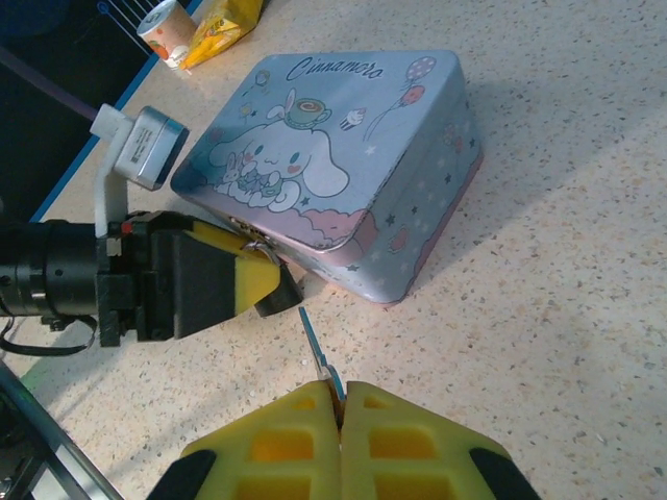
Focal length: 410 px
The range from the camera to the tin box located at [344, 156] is 8 in.
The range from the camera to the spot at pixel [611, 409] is 7 in.
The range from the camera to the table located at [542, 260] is 8 in.
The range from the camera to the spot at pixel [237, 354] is 11 in.
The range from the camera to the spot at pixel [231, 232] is 11 in.
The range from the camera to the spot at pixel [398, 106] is 8 in.
